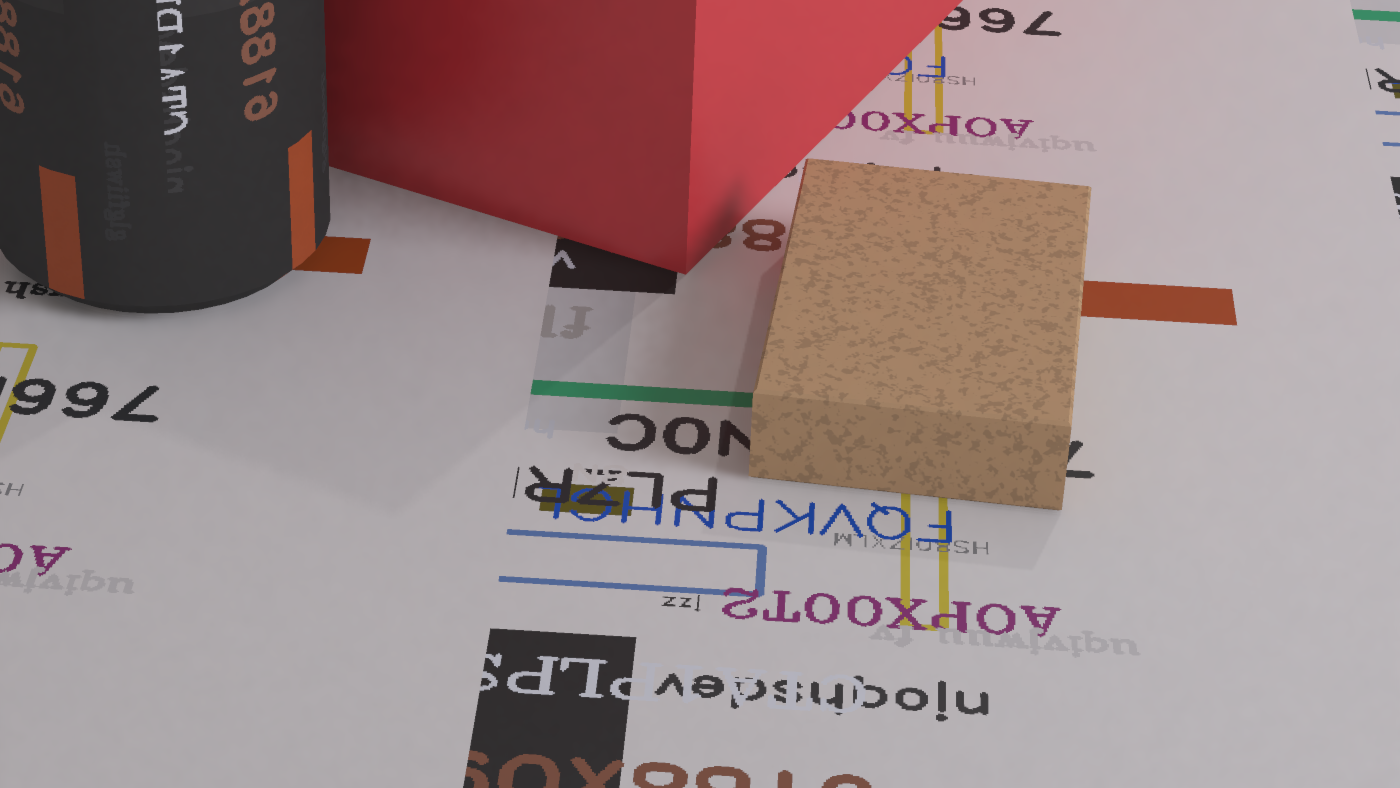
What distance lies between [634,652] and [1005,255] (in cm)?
16.2

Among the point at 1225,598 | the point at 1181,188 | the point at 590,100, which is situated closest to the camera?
the point at 1225,598

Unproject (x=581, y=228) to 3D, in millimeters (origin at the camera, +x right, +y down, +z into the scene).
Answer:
(-31, -44, 895)

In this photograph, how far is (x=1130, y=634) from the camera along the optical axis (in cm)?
76.6

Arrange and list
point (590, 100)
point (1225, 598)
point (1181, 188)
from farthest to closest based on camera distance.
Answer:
point (1181, 188), point (590, 100), point (1225, 598)

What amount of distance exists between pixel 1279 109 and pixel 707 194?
18.9cm

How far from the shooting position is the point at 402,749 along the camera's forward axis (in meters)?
0.724

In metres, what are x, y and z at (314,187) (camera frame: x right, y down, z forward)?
(-0.099, -0.053, 0.869)

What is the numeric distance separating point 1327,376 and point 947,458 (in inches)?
4.61

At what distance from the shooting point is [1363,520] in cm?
80.6

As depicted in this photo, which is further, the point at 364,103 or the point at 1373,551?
the point at 364,103

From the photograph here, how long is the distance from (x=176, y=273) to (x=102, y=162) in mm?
36

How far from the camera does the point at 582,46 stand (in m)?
0.865

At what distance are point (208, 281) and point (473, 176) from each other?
0.086 meters

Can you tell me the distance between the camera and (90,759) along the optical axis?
28.24 inches

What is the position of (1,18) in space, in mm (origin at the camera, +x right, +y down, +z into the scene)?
(-170, -91, 823)

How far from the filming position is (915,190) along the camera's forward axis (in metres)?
0.876

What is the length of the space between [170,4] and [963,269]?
0.205 m

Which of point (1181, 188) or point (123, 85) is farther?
point (1181, 188)

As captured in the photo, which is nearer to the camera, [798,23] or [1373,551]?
[1373,551]

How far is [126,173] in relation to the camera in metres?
0.832

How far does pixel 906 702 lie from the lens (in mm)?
743

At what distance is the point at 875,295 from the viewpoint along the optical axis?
833 millimetres
